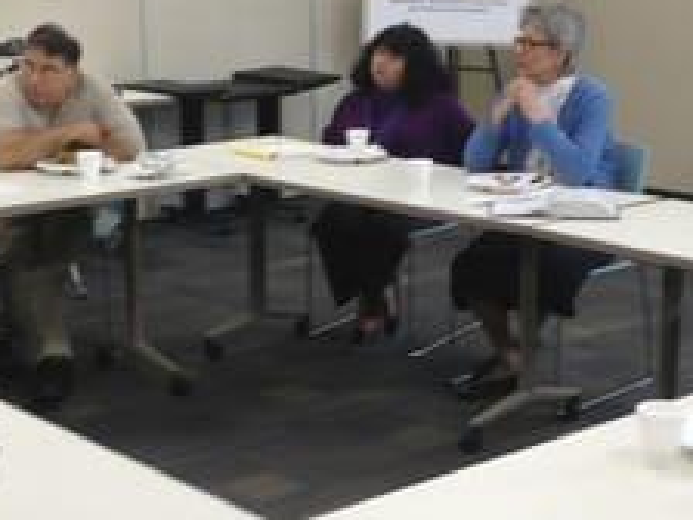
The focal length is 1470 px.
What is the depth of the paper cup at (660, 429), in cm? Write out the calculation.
Edge pixels: (660, 400), (660, 467)
True size: about 10.0 cm
Size in the image = 467 - 400 = 67 px
Depth = focal length * true size / size in the image = 1470 * 10.0 / 67 = 219.4 cm
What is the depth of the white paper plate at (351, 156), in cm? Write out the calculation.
Edge pixels: (314, 155), (387, 155)
True size: about 24.5 cm
Size in the image = 387 - 314 = 73 px
Depth = focal length * true size / size in the image = 1470 * 24.5 / 73 = 493.4 cm
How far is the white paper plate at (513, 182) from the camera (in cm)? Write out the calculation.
Edge pixels: (466, 185), (549, 182)
True size: about 24.9 cm
Size in the image = sqrt((549 - 466)^2 + (185 - 182)^2) = 83 px
Depth = focal length * true size / size in the image = 1470 * 24.9 / 83 = 441.0 cm
